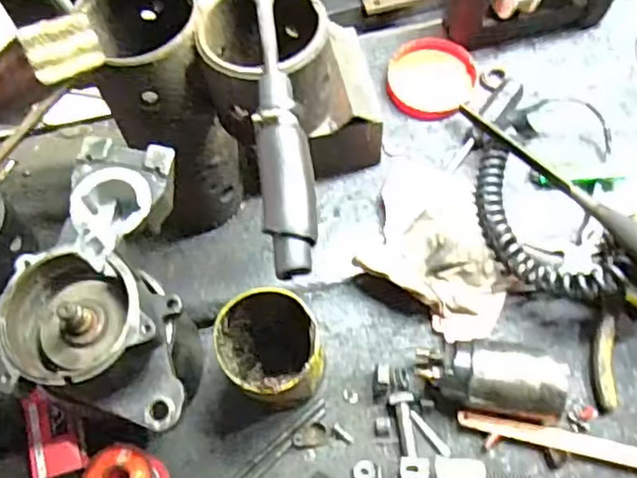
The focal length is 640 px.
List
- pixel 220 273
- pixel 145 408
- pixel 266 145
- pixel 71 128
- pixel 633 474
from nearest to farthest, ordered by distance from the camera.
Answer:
1. pixel 266 145
2. pixel 145 408
3. pixel 633 474
4. pixel 220 273
5. pixel 71 128

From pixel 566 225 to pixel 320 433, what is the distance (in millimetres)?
284

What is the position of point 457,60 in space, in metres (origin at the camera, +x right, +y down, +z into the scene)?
(0.143, -0.183, 0.655)

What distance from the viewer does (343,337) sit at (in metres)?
0.557

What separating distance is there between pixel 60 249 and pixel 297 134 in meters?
0.173

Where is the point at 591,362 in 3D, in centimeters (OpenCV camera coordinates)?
(22.3, 10.1, 53.0)

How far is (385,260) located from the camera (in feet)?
1.767

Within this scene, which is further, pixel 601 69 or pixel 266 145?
pixel 601 69

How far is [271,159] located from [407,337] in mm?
252

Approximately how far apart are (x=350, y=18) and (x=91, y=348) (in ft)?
2.155

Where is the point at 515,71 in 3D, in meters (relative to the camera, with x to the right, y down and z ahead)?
(0.200, -0.170, 0.651)

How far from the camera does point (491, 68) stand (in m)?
0.651

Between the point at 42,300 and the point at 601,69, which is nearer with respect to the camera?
the point at 42,300

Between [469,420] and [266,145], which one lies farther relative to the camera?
[469,420]

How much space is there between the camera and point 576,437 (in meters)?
0.505

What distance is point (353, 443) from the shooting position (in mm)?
521

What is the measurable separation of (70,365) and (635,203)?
484 millimetres

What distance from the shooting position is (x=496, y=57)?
2.157 ft

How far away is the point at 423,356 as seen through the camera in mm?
523

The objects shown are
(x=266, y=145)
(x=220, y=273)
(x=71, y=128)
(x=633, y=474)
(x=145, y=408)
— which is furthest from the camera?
(x=71, y=128)

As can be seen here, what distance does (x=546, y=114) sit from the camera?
62.5 cm

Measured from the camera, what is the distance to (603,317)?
523mm

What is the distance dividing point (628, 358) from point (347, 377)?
23.3 cm
